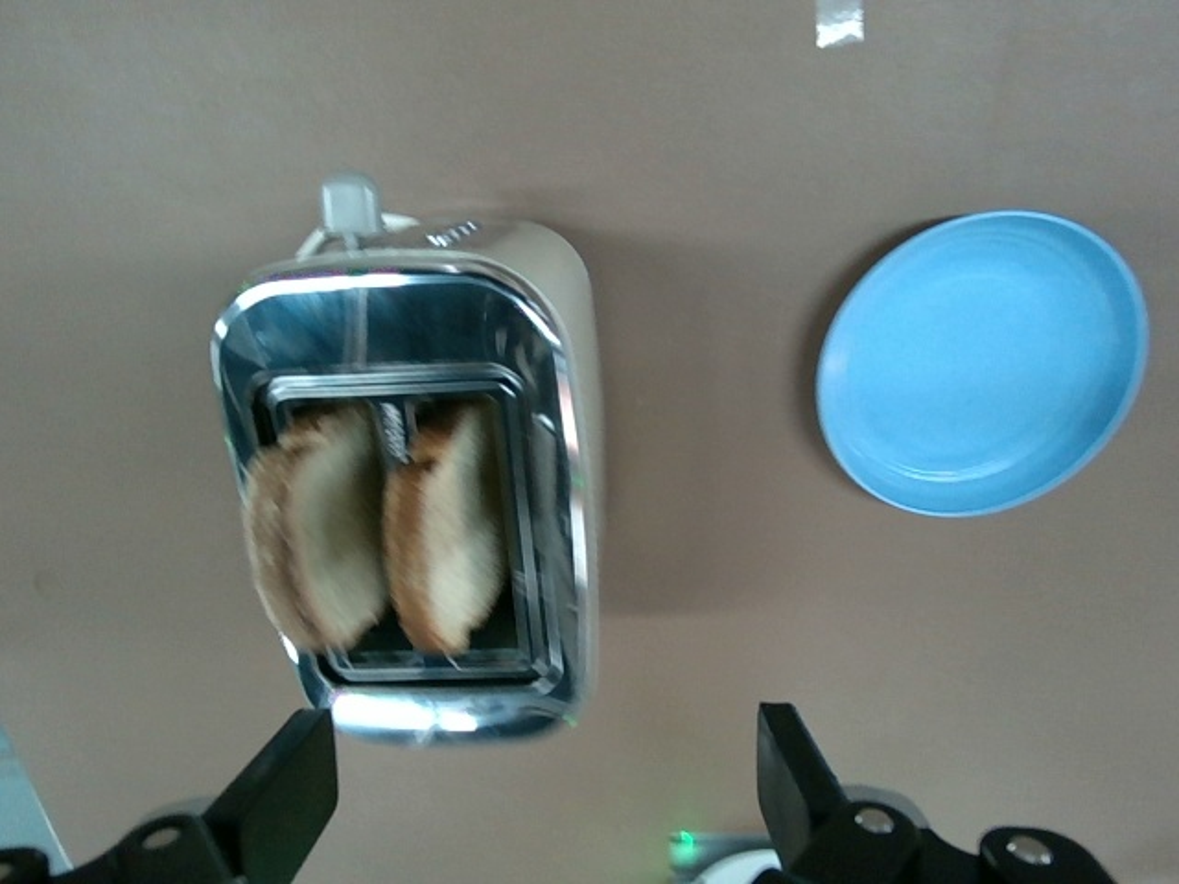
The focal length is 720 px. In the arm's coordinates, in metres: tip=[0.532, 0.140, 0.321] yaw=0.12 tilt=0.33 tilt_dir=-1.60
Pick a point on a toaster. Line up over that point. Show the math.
Toaster: at (568, 387)
Spot straight below the gripper: (590, 427)
Offset right in the image ≈ -0.007 m
Offset up in the image ≈ 0.028 m
Image right, in the arm's axes = (cos(yaw), sin(yaw)) = (cos(0.12), sin(0.12)) = (0.993, 0.120)
Image up, in the arm's axes = (-sin(yaw), cos(yaw)) = (-0.120, 0.993)
Move = offset right * image right + offset up * image up = -0.007 * (0.993, 0.120) + 0.028 * (-0.120, 0.993) = (-0.010, 0.027) m
Goal = tip + move = (0.532, 0.140) + (-0.010, 0.027) = (0.522, 0.167) m
Distance to move = sqrt((-0.010)^2 + 0.027^2) = 0.029 m
Lined up to begin with (within 0.02 m)? 0.029 >= 0.02, so no
